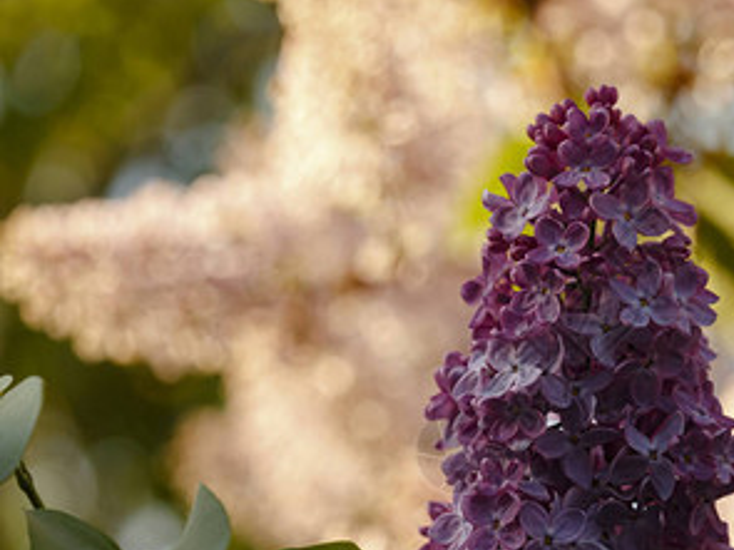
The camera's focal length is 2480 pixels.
How far away does the spot at (x=543, y=394) sit from the point where this was shot, in centimetres? Number only.
Answer: 54.2
How far away does the individual lilac floret near (x=518, y=202) sit from the point where this was shot, in centimetres? Number only.
Answer: 57.4
What is the distance between the camera and the spot at (x=630, y=334), in centimetres? Number only.
Answer: 54.6
